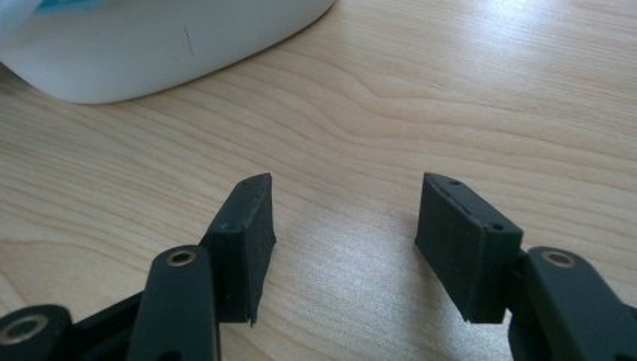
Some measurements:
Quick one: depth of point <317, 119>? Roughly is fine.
14 centimeters.
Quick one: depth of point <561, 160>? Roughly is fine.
12 centimeters.
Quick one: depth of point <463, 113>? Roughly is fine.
14 centimeters.
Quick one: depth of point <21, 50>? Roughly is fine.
12 centimeters.
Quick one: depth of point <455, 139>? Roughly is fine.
13 centimeters.
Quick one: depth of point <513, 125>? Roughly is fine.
13 centimeters.
